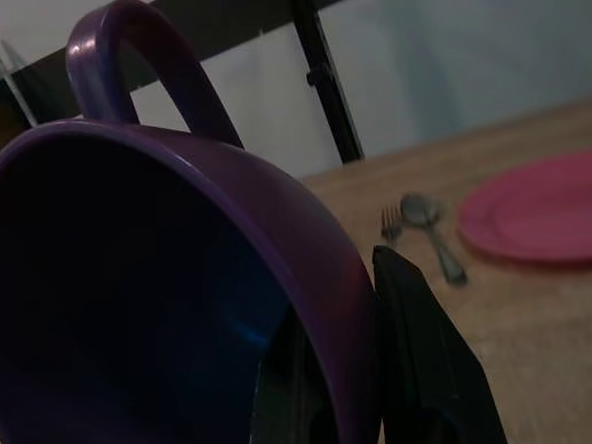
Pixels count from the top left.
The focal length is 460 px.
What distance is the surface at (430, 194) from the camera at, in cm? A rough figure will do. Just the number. 52
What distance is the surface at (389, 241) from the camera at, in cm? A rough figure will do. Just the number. 45
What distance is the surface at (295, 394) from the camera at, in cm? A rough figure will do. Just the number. 7
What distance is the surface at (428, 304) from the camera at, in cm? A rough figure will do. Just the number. 8
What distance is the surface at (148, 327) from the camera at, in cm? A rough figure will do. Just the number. 13
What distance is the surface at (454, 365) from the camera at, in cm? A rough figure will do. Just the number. 7
